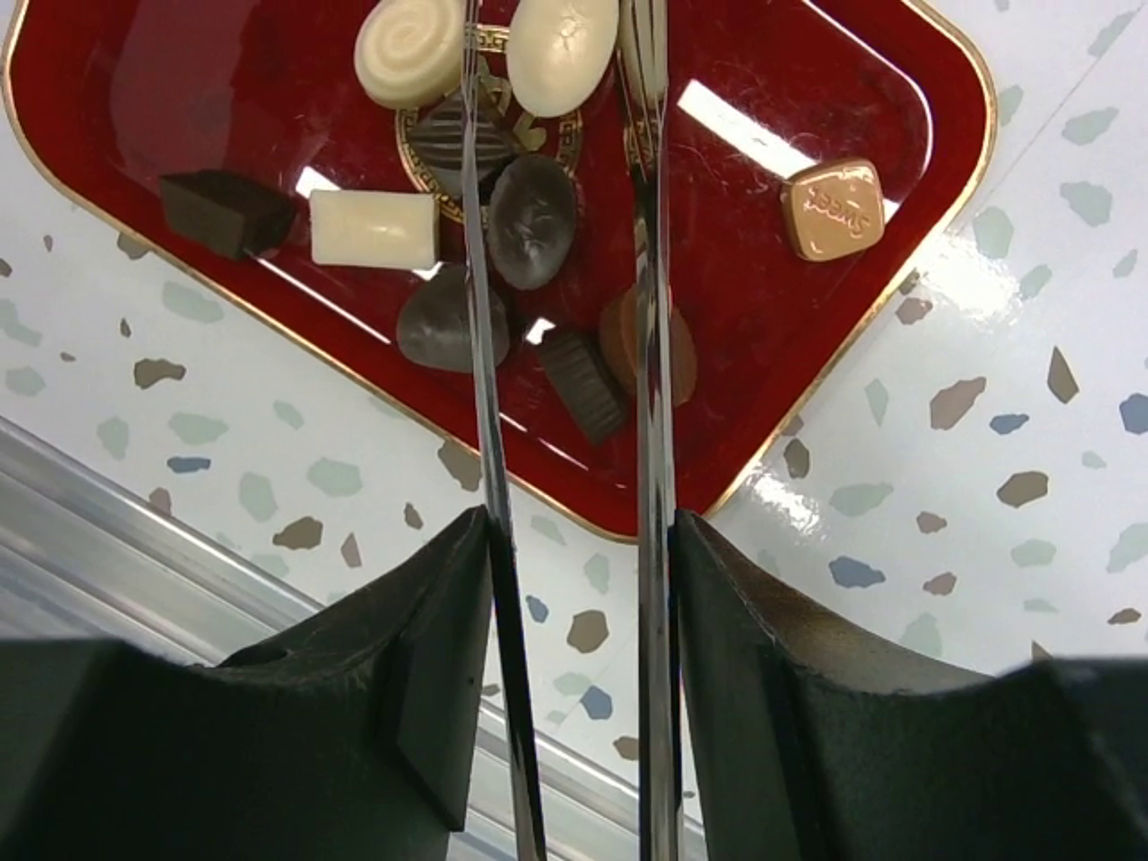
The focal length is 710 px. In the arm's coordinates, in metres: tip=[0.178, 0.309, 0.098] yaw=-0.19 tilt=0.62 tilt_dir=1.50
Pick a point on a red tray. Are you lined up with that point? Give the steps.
Red tray: pixel (164, 92)
Where the gripper would land if lowered straight down: (602, 444)
Error right in the image ≈ -0.134 m
Error up in the image ≈ 0.103 m
Image right, in the arm's axes = (cos(yaw), sin(yaw)) = (cos(-0.19), sin(-0.19)) = (0.982, -0.189)
Image up, in the arm's axes = (-sin(yaw), cos(yaw)) = (0.189, 0.982)
Move = error right × image right + error up × image up = -0.134 × (0.982, -0.189) + 0.103 × (0.189, 0.982) = (-0.112, 0.126) m
Target = tip + move = (0.178, 0.309) + (-0.112, 0.126) = (0.066, 0.435) m
Distance to move = √((-0.112)² + 0.126²) = 0.169 m
Lined up (within 0.02 m)? 0.169 ≥ 0.02, so no
